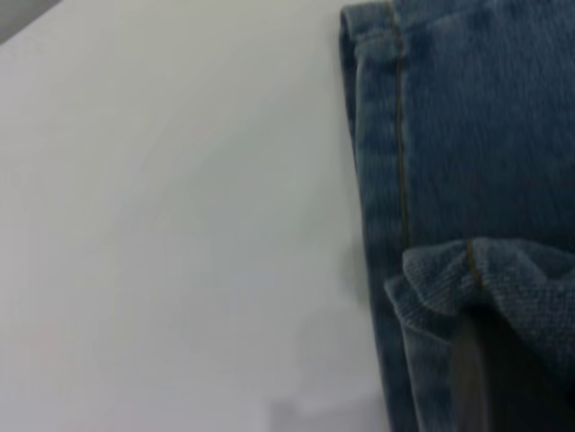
Input: Is the spot at [37, 283] nearer the camera than the spot at [305, 289], or is it the reverse? Answer in a sentence.
Output: That would be the spot at [305, 289].
Input: Tell me how far into the scene the spot at [165, 234] sits, measured from the camera. In meters, please. Tell me briefly.
Output: Close to 0.221 meters.
Input: how far away is the spot at [295, 132] from the spot at [119, 120]
In meters, please. Tell me briefly.
Output: Close to 0.085 meters.
Input: Depth ordering question: the spot at [70, 76] in front of the spot at [295, 132] relative to the camera?
Output: no
Input: The spot at [37, 283] is how far from the spot at [70, 76]? In meters, please. Tell me briefly.
Output: Looks like 0.102 meters.
Input: From the camera's point of view, is the spot at [247, 281] or the spot at [119, 120] farther away? Answer in a sentence.
Output: The spot at [119, 120] is more distant.
Input: Judging from the image, how far is the spot at [305, 289] from the spot at [247, 281]? In meters, please. Tell me briefly.
Output: About 0.023 meters apart.
